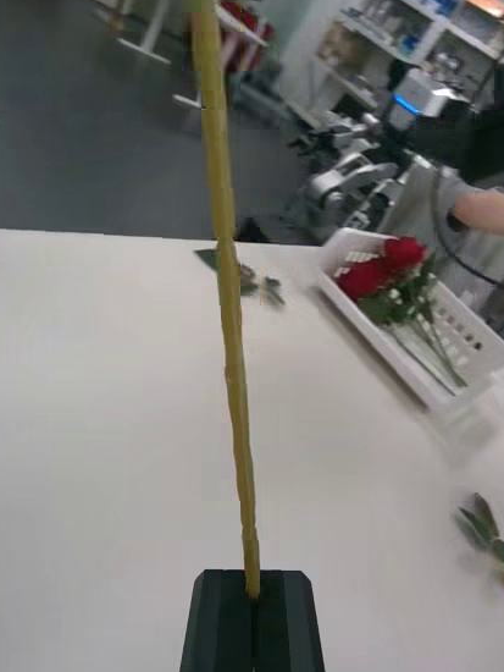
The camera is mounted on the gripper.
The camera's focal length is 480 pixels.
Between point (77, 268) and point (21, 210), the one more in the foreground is point (77, 268).
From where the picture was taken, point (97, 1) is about 481 cm away.
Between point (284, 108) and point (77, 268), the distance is 579 cm.
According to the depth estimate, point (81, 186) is 231 cm from the camera.
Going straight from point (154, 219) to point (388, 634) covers 232 cm.
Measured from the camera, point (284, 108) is 568 cm away.
